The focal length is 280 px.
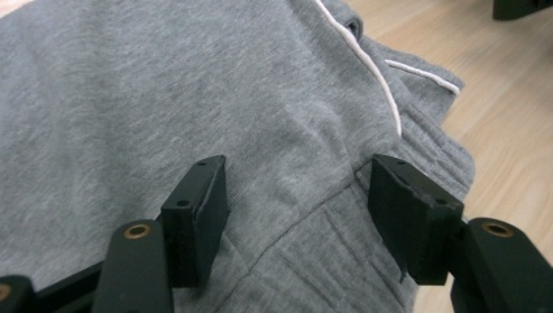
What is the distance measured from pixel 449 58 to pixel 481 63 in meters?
0.027

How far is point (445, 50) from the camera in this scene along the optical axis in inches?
7.73

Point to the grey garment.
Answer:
[162,98]

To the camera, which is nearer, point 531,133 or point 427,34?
point 531,133

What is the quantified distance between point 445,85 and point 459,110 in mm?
21

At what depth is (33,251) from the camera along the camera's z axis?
8.8 centimetres

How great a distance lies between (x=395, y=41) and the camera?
19.0 centimetres

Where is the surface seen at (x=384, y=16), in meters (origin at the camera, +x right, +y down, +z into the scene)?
(0.076, -0.100, 0.199)

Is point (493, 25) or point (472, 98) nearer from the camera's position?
point (472, 98)

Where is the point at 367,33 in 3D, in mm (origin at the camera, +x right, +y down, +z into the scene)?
(60, -82, 187)

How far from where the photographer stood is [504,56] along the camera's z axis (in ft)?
0.678

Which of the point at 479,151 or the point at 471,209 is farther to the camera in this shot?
the point at 479,151

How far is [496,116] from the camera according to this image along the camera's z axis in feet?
0.580

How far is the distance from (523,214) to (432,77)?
88mm

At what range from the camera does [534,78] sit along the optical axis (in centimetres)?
20.2

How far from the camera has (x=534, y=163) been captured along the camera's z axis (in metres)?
0.166

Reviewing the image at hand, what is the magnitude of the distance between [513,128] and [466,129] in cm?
3.6

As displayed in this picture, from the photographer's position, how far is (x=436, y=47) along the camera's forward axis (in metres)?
0.195
